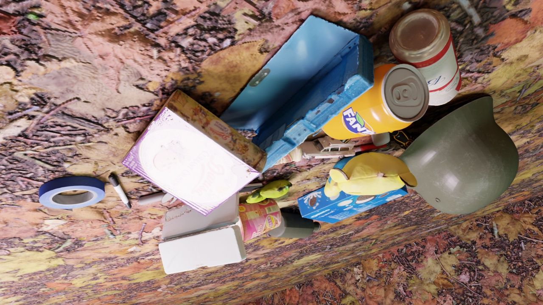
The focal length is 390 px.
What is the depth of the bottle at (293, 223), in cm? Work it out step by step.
Opposite edges: (267, 233), (320, 225)
Physical size across the line of sight ≈ 15.1 cm
Size in pixels = √((320 − 267)² + (233 − 225)²) = 54 px
Distance from the camera = focal length × physical size ÷ size in pixels = 390 × 15.1 ÷ 54 = 109.1 cm
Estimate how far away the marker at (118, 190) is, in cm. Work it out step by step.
Opposite edges: (110, 174), (129, 209)
Physical size across the line of sight ≈ 6.9 cm
Size in pixels = √((129 − 110)² + (209 − 174)²) = 40 px
Distance from the camera = focal length × physical size ÷ size in pixels = 390 × 6.9 ÷ 40 = 67.3 cm
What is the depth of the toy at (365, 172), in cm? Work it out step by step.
Opposite edges: (325, 185), (417, 182)
Physical size across the line of sight ≈ 17.9 cm
Size in pixels = √((417 − 325)² + (185 − 182)²) = 92 px
Distance from the camera = focal length × physical size ÷ size in pixels = 390 × 17.9 ÷ 92 = 75.9 cm
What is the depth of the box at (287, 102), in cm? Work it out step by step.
Opposite edges: (239, 129), (357, 33)
Physical size across the line of sight ≈ 19.6 cm
Size in pixels = √((357 − 239)² + (129 − 33)²) = 152 px
Distance from the camera = focal length × physical size ÷ size in pixels = 390 × 19.6 ÷ 152 = 50.3 cm
